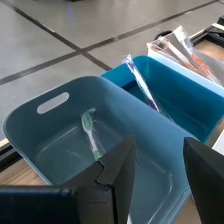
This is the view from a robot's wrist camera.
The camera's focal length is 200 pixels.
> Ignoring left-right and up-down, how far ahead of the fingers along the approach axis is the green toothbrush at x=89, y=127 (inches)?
roughly 7.1 inches
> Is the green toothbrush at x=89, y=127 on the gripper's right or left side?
left
